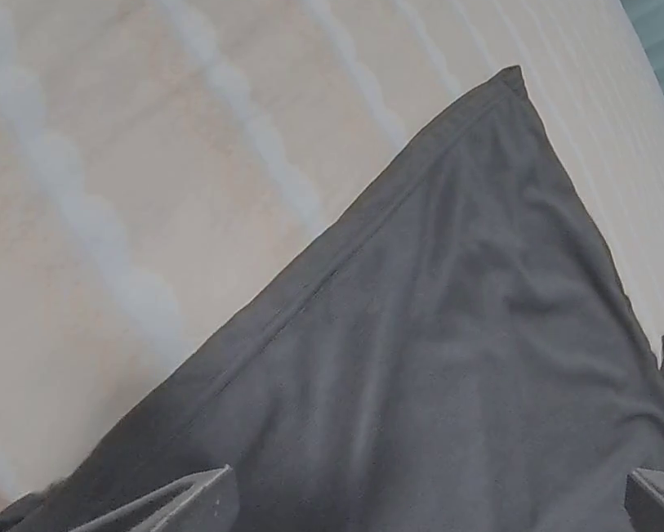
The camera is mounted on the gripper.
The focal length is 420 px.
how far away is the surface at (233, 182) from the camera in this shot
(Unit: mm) The image puts the surface at (233, 182) at a depth of 164 mm.
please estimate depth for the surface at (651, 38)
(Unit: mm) The surface at (651, 38) has a depth from the camera of 1101 mm.
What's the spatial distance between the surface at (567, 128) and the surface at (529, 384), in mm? In the real scene, the surface at (567, 128) and the surface at (529, 384) are separated by 269 mm, point to point.
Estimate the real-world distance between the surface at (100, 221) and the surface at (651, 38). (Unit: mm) The surface at (651, 38) lies at a distance from the surface at (100, 221) of about 1704 mm.
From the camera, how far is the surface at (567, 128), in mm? The z-distance from the camera to the surface at (567, 128) is 363 mm.
